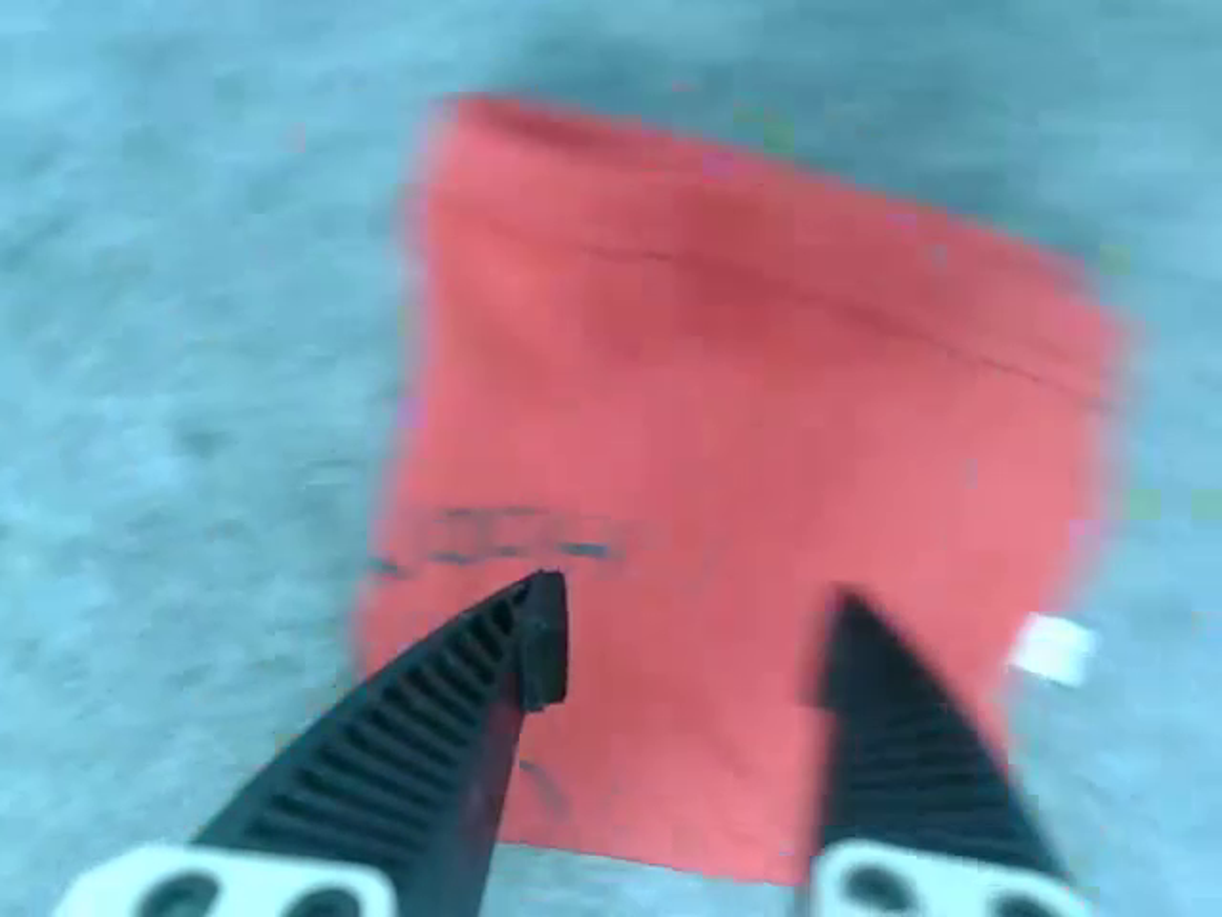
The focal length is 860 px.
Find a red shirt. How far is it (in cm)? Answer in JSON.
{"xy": [764, 440], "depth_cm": 17.6}
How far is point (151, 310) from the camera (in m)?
0.185
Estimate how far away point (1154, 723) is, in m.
0.234
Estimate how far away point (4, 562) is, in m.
0.195
